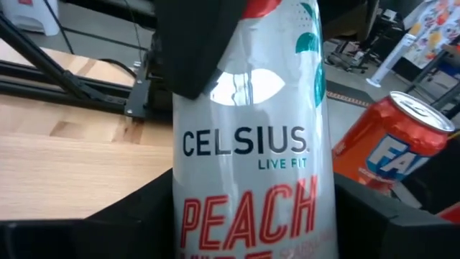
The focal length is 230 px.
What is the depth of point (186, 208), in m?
0.070
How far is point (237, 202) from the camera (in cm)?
6.5
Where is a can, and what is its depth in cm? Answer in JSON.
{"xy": [254, 200], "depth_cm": 6.4}
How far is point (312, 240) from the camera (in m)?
0.066
